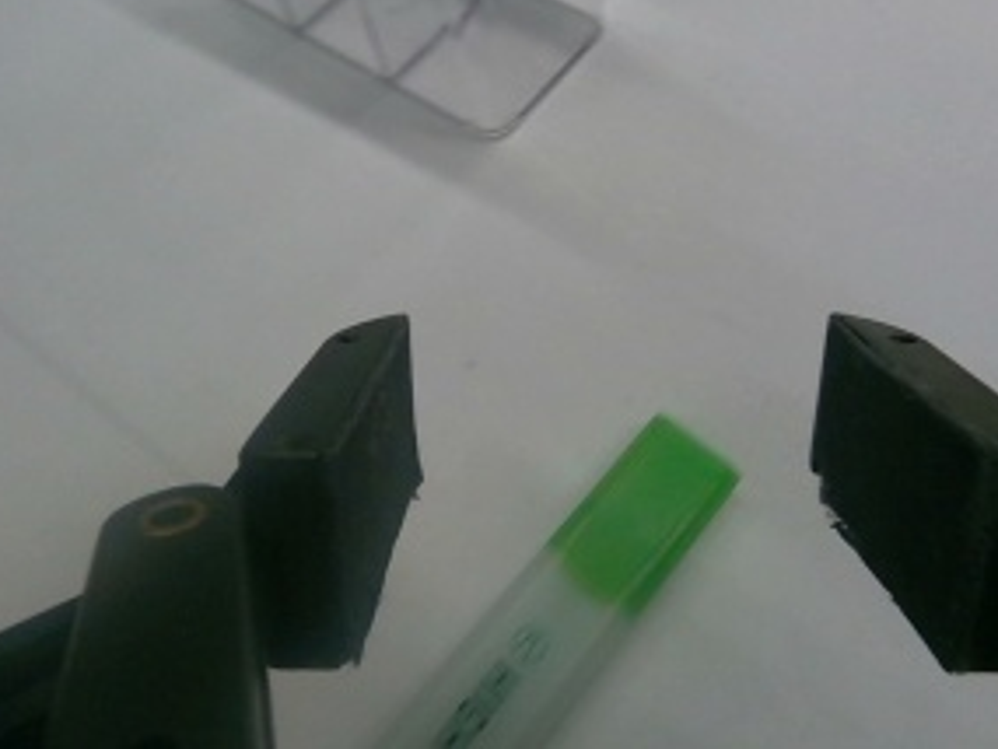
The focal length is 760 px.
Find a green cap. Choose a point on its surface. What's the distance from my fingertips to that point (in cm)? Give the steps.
Where the fingertips would meet: at (608, 372), depth ≈ 11.2 cm
Green cap: at (628, 530), depth ≈ 16.3 cm
Forward = object depth − fingertip depth = 16.3 − 11.2 = 5.1 cm
Right of the fingertips ≈ 0.8 cm
Down from the fingertips ≈ 3.7 cm
Distance = √(forward² + right² + down²) = √(5.1² + 0.8² + 3.7²) = 6.4 cm
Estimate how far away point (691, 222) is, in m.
0.21
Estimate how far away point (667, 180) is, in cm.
21.8
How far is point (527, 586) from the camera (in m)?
0.16
